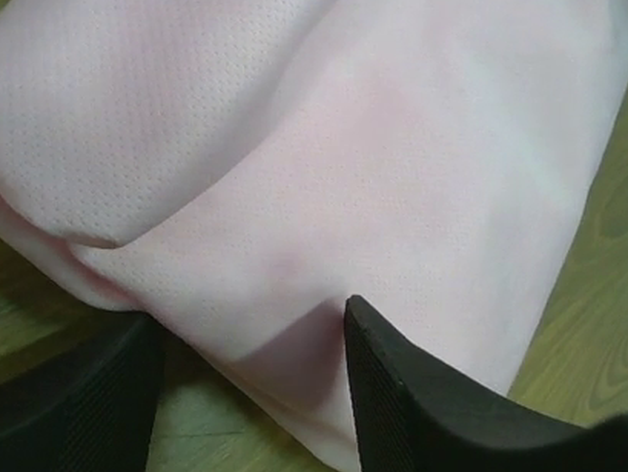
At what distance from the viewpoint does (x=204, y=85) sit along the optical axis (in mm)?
117

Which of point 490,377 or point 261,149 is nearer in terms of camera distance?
point 261,149

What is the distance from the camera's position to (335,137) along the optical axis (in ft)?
0.53

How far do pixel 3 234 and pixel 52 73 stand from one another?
0.04 m

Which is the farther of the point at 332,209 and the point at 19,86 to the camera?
the point at 332,209

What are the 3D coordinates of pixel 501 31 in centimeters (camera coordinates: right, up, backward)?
(6.1, 6.7, -20.0)

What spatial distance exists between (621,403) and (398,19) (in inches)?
9.72

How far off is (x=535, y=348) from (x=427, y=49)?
149 millimetres

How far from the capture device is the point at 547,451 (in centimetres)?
4.2

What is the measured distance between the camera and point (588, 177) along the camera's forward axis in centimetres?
23.4

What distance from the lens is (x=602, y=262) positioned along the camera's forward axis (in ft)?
1.04

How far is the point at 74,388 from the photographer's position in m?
0.09

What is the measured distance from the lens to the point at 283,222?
5.91 inches

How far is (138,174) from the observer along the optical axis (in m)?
0.11

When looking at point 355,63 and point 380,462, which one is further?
point 355,63

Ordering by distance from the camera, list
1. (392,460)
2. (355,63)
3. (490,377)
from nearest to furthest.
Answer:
1. (392,460)
2. (355,63)
3. (490,377)

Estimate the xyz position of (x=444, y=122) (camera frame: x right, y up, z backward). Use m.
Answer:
(0.039, 0.035, -0.185)

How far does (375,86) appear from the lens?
0.564 ft

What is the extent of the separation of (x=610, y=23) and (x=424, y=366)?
194 mm

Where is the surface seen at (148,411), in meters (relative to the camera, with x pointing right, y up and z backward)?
(-0.034, -0.036, -0.121)

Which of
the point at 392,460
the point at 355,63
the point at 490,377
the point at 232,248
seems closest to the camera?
the point at 392,460

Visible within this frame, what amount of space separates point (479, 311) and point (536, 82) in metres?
0.08

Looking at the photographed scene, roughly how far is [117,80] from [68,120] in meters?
0.01
